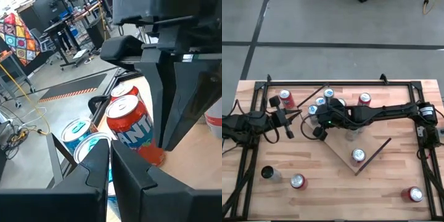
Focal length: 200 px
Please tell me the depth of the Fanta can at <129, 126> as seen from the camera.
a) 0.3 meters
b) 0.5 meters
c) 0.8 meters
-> a
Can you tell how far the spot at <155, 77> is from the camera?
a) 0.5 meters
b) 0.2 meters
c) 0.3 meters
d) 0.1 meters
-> b
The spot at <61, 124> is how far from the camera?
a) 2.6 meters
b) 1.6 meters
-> a
